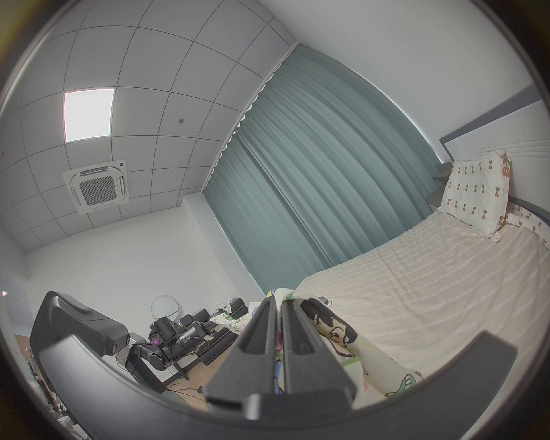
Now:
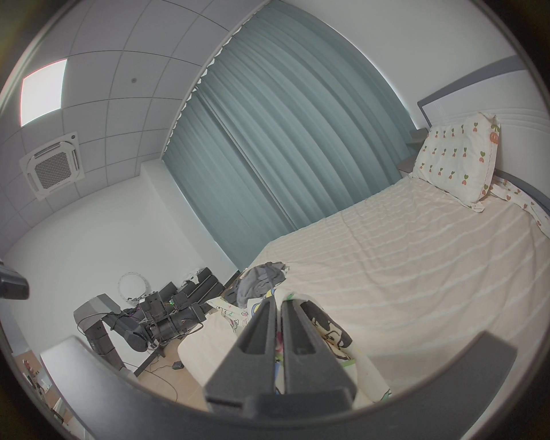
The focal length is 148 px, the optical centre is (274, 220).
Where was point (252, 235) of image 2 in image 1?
[288, 269]
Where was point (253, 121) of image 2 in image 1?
[292, 164]
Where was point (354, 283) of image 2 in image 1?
[394, 313]
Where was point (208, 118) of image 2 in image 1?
[249, 160]
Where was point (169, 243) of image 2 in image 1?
[205, 271]
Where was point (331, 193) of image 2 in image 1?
[366, 230]
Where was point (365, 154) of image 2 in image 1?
[396, 192]
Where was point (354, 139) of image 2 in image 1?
[385, 178]
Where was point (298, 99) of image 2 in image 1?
[332, 144]
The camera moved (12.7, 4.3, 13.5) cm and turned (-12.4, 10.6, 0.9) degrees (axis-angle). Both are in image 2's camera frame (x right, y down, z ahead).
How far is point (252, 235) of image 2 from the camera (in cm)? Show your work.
Match in image 1: (288, 269)
Lens distortion: small
Corrected for the turn = (288, 269) rotated by (12.4, -10.6, -0.9) degrees = (261, 235)
Disparity in x = 261 − 252 = 9 px, too small to triangulate
Estimated depth ≈ 225.1 cm
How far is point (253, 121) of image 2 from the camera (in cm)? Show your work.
Match in image 1: (292, 164)
Lens distortion: too large to triangulate
Estimated depth ≈ 148.7 cm
